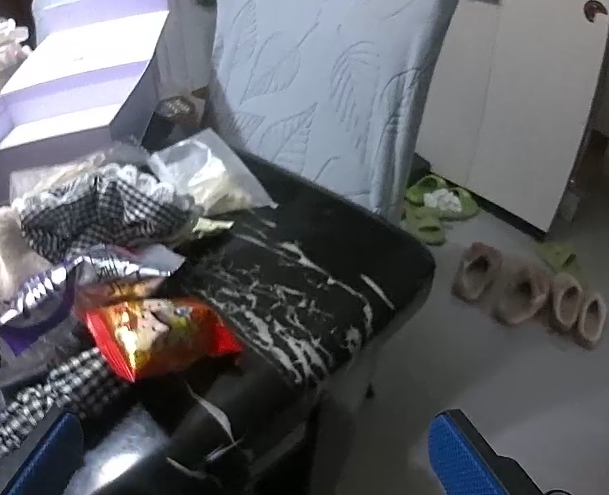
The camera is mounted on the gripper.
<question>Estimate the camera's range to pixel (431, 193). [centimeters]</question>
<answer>158.8 cm.</answer>
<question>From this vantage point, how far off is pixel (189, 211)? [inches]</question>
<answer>9.3 in.</answer>
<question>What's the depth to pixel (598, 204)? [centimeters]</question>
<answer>174.7 cm.</answer>
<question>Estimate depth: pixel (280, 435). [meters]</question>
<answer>0.210 m.</answer>
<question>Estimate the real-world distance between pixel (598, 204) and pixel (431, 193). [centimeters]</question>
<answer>101.2 cm.</answer>
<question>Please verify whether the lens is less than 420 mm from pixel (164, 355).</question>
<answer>Yes.</answer>
